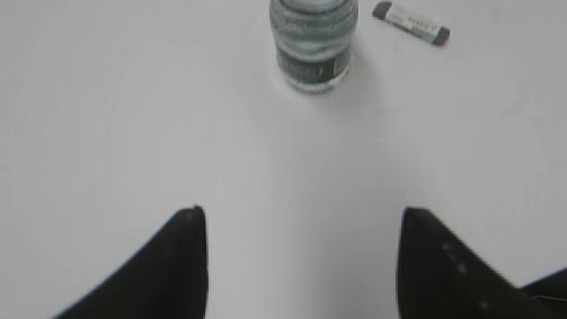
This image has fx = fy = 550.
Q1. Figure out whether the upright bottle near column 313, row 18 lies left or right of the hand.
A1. right

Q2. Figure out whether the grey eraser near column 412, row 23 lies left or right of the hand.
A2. right

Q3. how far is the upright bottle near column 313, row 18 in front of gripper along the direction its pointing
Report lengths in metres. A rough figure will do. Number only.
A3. 0.22

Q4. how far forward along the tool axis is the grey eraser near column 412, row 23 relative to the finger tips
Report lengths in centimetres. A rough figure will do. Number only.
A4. 35

